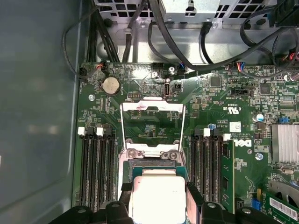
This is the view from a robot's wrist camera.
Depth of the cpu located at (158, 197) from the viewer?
Approximately 14.7cm.
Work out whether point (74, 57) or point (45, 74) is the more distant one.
It's point (74, 57).
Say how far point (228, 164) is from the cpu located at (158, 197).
I'd say 8.4cm.
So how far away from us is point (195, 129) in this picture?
Roughly 20.7cm.
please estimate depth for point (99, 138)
Estimated at 20.7cm.
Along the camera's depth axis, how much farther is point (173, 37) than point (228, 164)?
5.4cm.
